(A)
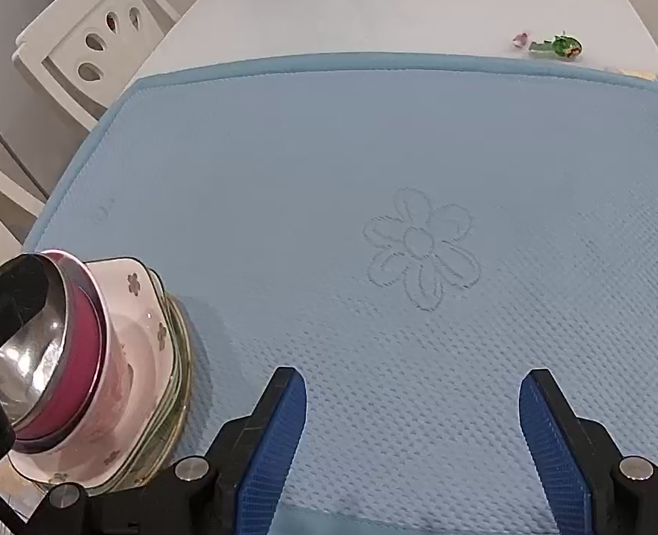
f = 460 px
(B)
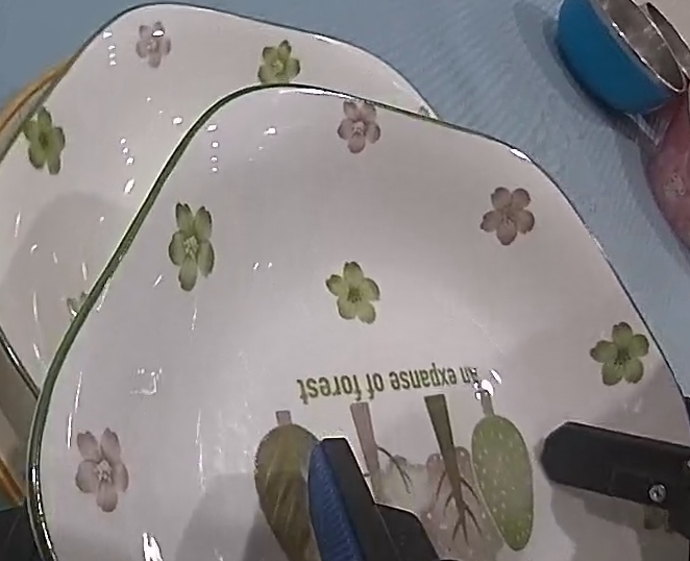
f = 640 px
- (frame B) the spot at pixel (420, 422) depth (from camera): 17 cm.
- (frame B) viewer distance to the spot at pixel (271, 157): 15 cm.
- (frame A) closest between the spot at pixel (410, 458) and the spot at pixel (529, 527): The spot at pixel (529, 527).
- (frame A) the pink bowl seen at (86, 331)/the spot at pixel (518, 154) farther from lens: The spot at pixel (518, 154).
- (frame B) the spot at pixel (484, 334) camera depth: 19 cm.
